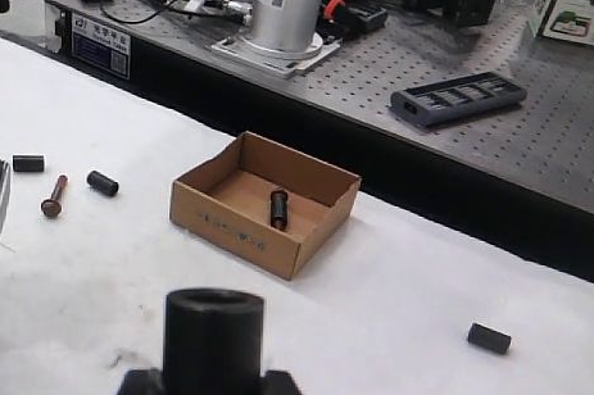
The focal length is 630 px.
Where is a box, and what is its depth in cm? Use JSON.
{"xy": [234, 217], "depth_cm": 61.1}
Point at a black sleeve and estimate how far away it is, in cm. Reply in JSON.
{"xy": [212, 331], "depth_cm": 10.7}
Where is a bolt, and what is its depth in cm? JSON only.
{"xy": [53, 196], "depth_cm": 66.3}
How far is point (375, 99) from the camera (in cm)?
81.6
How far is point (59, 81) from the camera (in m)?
0.883
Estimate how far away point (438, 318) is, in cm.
59.7
